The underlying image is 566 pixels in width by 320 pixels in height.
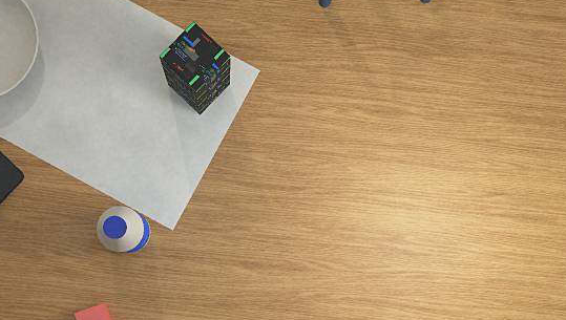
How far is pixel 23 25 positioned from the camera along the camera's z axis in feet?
4.544

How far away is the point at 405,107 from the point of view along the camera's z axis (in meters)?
1.426

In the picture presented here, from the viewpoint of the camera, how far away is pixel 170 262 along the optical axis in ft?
4.516

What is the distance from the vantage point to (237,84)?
141.3 centimetres

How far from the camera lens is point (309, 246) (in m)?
1.393

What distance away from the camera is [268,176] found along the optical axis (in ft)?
4.595

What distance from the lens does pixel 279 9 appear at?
4.693 feet

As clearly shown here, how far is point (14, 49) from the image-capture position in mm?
1392
